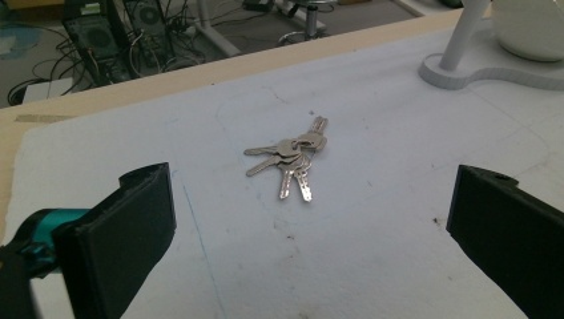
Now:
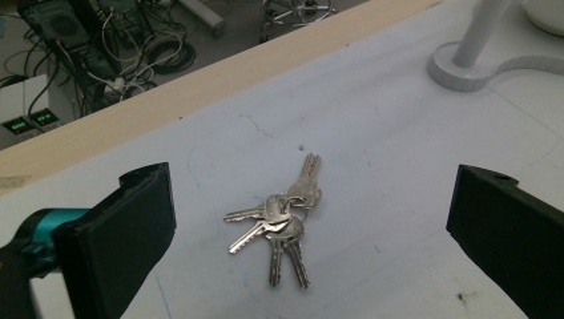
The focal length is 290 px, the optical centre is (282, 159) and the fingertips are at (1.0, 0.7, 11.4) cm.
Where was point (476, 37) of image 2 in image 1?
[455, 49]
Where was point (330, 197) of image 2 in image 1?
[333, 146]
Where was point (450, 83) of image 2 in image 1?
[436, 80]
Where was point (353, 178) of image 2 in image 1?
[353, 135]
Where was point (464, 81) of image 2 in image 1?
[448, 79]
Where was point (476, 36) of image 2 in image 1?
[455, 48]
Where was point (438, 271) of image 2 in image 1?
[418, 202]
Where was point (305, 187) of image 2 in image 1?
[313, 135]
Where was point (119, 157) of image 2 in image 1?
[158, 105]
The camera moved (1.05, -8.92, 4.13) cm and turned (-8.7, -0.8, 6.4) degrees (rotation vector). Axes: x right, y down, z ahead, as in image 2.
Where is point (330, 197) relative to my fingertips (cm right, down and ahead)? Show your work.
In image 1: (333, 146)
Lens distortion: small
Corrected for the turn = (333, 146) rotated by (8.7, 0.8, -6.4) degrees = (334, 95)
Parallax in y = 95 − 197 = -102 px
Pixels from centre = 95 − 159 = -64 px
Depth = (focal length × move down − pixels from centre × move ahead) / parallax = (290 × (-8.92) − (-64) × 4.13) / (-102) = (-2586.8 − (-264.32)) / (-102) = -2322.48 / (-102) = 22.8 cm
Right of the camera = (x − centre x) × depth / focal length = (330 − 282) × 22.8 / 290 = 3.8 cm
Down from the camera = (y − centre y) × depth / focal length = (197 − 159) × 22.8 / 290 = 3.0 cm
Offset = (right, down, depth) − fingertips = (3.8, 3.0, 22.8) − (1.0, 0.7, 11.4) = (2.8, 2.3, 11.4) cm
Between the fingers? no
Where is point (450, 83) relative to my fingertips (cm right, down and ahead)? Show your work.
In image 1: (436, 80)
Lens distortion: small
Corrected for the turn = (436, 80) rotated by (8.7, 0.8, -6.4) degrees = (438, 11)
Parallax in y = 11 − 83 = -72 px
Pixels from centre = 11 − 159 = -148 px
Depth = (focal length × move down − pixels from centre × move ahead) / parallax = (290 × (-8.92) − (-148) × 4.13) / (-72) = (-2586.8 − (-611.24)) / (-72) = -1975.56 / (-72) = 27.4 cm
Right of the camera ≈ 16.0 cm
Down from the camera ≈ -7.3 cm
Offset = (right, down, depth) − fingertips = (16.0, -7.3, 27.4) − (1.0, 0.7, 11.4) = (15.0, -8.0, 16.0) cm
Between the fingers? no
